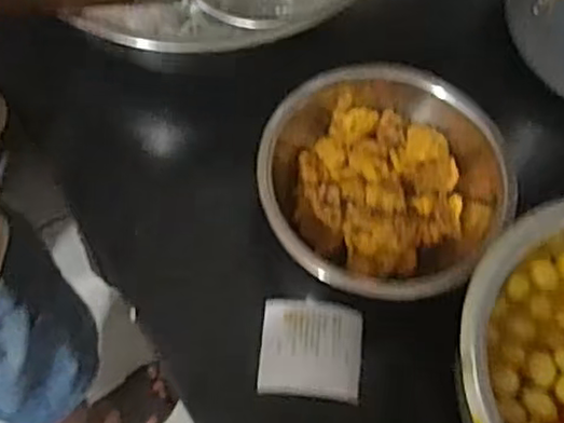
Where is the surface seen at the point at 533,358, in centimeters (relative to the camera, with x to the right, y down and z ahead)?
(20.7, 12.2, 58.8)

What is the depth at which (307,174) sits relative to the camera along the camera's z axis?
0.663 meters

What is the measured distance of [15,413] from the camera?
87.9 cm

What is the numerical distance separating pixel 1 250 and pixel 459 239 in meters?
0.419

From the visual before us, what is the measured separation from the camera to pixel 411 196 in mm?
670

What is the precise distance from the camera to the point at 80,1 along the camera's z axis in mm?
637

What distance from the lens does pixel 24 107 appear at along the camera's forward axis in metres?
0.803

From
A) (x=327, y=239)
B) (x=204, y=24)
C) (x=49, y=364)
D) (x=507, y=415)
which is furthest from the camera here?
(x=49, y=364)

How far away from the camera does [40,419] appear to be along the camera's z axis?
36.18 inches

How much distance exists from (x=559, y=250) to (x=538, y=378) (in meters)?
0.119

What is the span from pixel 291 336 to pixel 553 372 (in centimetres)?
21.9

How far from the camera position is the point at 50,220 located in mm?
879

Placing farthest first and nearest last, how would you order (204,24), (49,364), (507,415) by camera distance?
(49,364)
(204,24)
(507,415)

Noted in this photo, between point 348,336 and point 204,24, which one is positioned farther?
point 204,24

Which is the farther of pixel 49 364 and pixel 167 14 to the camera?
pixel 49 364

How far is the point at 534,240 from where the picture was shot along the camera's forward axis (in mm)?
549

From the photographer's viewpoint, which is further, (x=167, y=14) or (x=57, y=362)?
(x=57, y=362)

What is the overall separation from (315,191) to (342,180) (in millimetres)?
31

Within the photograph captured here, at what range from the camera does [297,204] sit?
0.651 metres

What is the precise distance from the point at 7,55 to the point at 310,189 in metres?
0.380

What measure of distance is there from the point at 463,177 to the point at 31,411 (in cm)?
61.8

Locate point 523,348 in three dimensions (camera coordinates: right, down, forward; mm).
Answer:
(200, 113, 591)

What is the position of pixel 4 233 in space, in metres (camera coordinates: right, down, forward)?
(-0.253, 0.020, 0.629)
